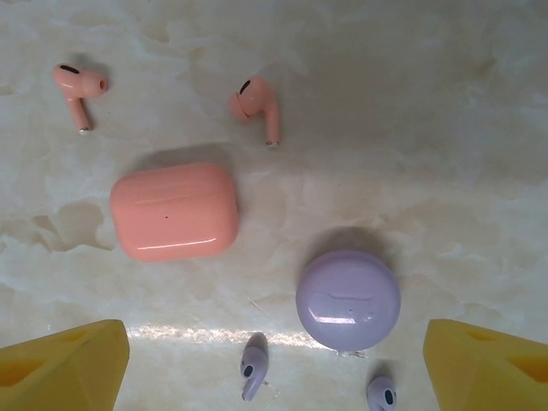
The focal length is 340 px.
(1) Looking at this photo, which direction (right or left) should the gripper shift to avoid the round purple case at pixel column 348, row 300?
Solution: Left
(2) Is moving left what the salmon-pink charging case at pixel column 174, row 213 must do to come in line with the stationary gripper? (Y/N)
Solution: N
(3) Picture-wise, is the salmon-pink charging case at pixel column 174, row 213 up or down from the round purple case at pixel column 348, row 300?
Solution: Up
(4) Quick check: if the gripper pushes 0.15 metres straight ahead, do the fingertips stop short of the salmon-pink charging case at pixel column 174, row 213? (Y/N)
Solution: N
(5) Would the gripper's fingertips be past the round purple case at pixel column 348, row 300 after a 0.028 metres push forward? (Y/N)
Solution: N
